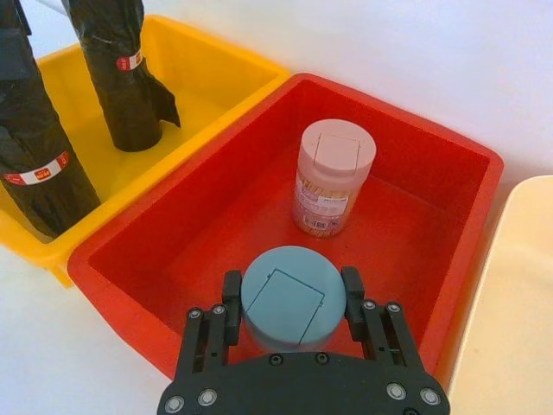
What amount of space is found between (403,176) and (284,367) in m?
0.238

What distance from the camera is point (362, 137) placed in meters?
0.226

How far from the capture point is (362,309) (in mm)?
144

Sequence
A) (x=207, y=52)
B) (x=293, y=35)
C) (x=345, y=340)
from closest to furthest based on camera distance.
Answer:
(x=345, y=340)
(x=293, y=35)
(x=207, y=52)

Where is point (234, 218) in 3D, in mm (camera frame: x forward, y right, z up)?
(280, -36, -9)

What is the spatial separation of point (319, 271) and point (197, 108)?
0.886ft

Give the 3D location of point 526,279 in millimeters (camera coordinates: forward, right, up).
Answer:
(262, 194, -57)

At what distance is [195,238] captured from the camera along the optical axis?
0.862 feet

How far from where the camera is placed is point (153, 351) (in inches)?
5.94

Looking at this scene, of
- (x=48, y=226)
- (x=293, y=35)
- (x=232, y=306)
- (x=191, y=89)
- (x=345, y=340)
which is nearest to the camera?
(x=232, y=306)

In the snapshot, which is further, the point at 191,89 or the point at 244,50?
the point at 191,89

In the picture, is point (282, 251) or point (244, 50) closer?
point (282, 251)

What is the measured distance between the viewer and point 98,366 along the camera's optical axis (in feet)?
0.699

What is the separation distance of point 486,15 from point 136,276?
11.07 inches

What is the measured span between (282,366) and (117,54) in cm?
24.5

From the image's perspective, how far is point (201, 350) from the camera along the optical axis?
0.411 ft

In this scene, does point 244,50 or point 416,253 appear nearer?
point 416,253

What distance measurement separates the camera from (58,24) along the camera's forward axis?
0.447 m

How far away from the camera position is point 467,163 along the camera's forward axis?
0.258 meters

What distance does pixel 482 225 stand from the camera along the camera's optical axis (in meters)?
0.207

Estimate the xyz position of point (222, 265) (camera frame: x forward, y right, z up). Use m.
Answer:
(0.254, -0.042, -0.044)

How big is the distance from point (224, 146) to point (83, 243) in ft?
0.350

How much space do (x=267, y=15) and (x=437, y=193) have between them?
0.719 ft
